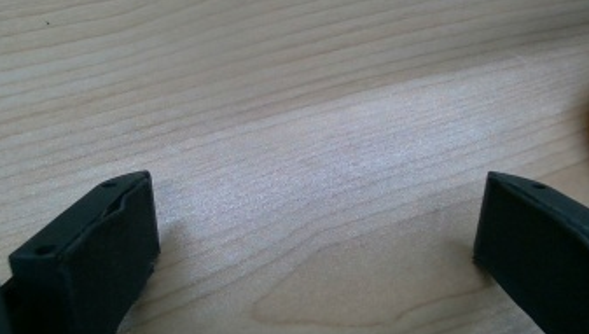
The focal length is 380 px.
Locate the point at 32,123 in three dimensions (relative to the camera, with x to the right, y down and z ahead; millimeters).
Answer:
(-84, -14, 117)

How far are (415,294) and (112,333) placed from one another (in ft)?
0.23

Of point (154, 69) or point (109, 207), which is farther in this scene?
point (154, 69)

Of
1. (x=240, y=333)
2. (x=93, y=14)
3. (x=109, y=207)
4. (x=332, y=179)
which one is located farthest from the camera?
(x=93, y=14)

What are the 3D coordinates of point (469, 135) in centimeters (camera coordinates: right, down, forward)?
(5.4, -1.0, 12.0)

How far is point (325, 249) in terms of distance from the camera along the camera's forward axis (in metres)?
0.10

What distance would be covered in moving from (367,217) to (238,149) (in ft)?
0.14

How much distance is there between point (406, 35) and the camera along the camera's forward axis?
140 millimetres

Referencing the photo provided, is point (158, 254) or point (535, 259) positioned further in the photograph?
point (158, 254)

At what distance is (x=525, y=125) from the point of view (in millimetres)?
123

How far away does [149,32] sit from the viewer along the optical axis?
0.14m

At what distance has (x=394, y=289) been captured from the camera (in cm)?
9.8

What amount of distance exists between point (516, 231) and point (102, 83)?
12.6 centimetres

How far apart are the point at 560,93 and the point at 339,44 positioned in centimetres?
7.5

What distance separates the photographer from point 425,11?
146 millimetres

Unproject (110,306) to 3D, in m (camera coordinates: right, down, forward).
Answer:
(-0.034, 0.026, 0.068)

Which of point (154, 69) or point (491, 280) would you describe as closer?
point (491, 280)

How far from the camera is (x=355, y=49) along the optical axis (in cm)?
13.6

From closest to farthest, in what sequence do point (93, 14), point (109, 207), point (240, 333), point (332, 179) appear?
1. point (109, 207)
2. point (240, 333)
3. point (332, 179)
4. point (93, 14)

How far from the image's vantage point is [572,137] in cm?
12.1

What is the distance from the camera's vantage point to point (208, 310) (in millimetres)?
93
